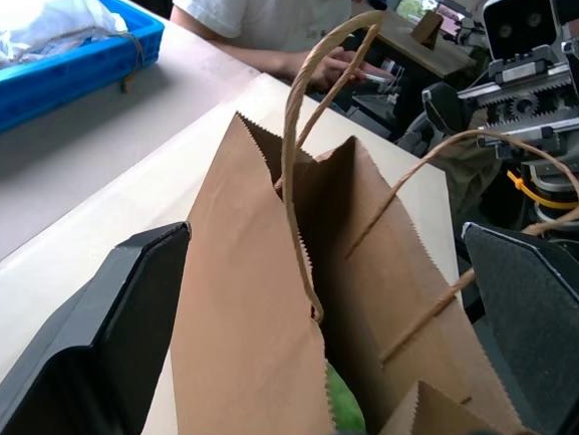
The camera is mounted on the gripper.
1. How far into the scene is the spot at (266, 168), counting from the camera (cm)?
That's 17.9 centimetres.
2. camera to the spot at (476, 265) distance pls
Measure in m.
I'd estimate 0.099 metres.
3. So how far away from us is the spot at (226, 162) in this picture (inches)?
Roughly 8.7 inches.
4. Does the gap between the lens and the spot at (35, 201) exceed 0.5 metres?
nope
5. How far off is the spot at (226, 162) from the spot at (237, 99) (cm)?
I get 37.4 centimetres.
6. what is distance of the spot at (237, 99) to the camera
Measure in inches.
22.3 inches.
